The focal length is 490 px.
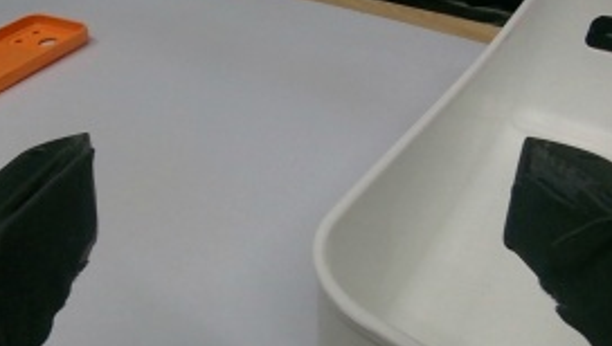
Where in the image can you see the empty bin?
(471, 133)

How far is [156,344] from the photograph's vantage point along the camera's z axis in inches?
7.82

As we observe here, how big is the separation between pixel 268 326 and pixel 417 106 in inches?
7.87

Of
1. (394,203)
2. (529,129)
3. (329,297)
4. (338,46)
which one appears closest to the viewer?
(329,297)

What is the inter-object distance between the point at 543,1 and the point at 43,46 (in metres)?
0.379

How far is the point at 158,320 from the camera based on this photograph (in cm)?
20.7

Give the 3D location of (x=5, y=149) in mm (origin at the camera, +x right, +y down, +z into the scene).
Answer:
(-190, -14, 288)

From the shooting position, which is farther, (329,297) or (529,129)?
(529,129)

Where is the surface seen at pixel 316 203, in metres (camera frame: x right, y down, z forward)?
(0.005, 0.016, 0.268)

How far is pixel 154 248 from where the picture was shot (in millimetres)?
236

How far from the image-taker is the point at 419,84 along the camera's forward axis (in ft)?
1.222

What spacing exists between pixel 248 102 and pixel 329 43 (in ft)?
0.388

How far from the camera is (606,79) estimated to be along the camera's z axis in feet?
1.006

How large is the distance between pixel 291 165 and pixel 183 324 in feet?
0.385

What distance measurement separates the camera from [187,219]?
25.2 cm

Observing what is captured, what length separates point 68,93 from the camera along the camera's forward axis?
34.3 cm

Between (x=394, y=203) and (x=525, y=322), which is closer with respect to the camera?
(x=394, y=203)

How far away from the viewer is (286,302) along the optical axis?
21.8cm
